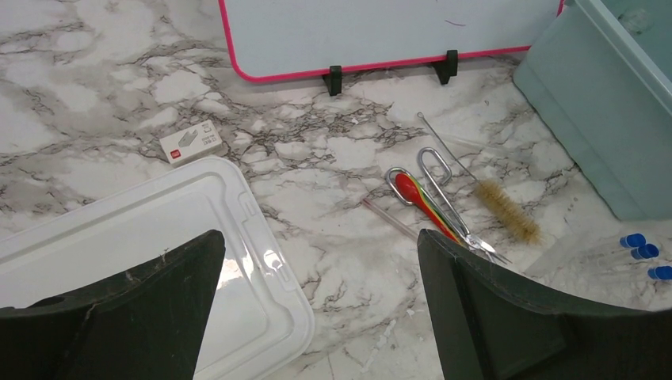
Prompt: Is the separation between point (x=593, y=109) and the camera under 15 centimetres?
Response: No.

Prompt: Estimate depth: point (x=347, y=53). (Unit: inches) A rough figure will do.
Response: About 15 inches from the camera.

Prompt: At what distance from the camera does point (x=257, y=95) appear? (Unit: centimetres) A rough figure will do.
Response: Roughly 40 centimetres from the viewpoint.

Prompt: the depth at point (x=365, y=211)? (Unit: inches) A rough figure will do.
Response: It's 15 inches away.

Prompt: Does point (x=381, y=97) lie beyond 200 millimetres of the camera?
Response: Yes.

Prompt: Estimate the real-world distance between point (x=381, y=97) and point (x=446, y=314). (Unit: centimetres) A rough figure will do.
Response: Somewhere around 35 centimetres.

